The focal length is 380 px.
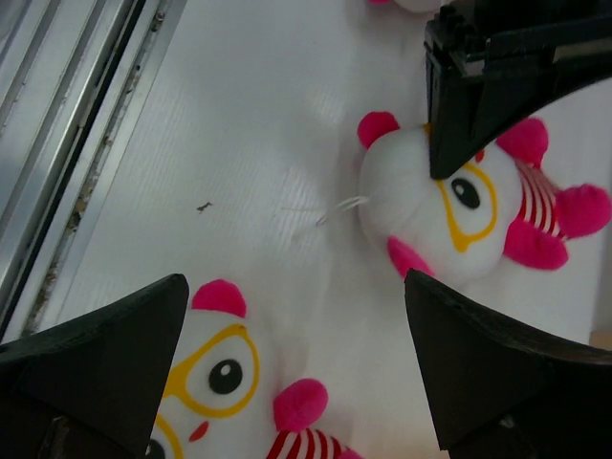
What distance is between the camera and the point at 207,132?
0.31 metres

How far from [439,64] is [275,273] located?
0.19 metres

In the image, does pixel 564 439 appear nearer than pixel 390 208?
Yes

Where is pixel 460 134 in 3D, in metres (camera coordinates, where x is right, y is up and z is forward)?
(0.093, 0.060, 0.229)

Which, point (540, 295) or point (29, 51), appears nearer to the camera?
point (29, 51)

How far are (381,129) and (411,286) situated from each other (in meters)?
0.17

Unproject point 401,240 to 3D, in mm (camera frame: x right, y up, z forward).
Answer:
(62, -5, 251)

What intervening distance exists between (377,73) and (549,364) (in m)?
0.33

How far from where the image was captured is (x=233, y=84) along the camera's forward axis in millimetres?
317

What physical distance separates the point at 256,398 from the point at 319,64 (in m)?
0.28

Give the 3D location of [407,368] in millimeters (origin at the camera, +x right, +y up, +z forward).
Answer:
(85, -116, 322)

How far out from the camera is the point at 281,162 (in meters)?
0.32

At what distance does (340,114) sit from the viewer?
1.095 feet

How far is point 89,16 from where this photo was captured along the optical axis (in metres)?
0.30

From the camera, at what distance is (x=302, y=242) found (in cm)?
31.4

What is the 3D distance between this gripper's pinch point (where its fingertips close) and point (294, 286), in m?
0.16

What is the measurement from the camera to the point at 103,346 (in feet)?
0.29

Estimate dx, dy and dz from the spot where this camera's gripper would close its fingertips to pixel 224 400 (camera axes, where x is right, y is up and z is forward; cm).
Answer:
(-4.4, -7.9, 7.0)

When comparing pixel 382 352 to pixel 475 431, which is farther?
pixel 382 352

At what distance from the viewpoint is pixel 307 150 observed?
0.32m

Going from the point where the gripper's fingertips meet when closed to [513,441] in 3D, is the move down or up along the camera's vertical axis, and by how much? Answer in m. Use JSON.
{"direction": "down", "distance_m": 0.021}

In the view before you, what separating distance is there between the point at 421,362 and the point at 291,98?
25.9 cm

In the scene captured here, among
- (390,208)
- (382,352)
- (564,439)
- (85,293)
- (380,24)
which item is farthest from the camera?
(380,24)

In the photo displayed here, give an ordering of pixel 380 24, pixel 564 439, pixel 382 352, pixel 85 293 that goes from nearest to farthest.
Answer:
pixel 564 439, pixel 85 293, pixel 382 352, pixel 380 24

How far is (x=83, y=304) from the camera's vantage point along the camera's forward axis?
0.900 feet

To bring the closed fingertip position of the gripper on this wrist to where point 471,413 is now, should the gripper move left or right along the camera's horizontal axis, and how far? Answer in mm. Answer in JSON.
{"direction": "right", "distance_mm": 44}

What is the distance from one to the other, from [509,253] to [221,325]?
0.21 metres
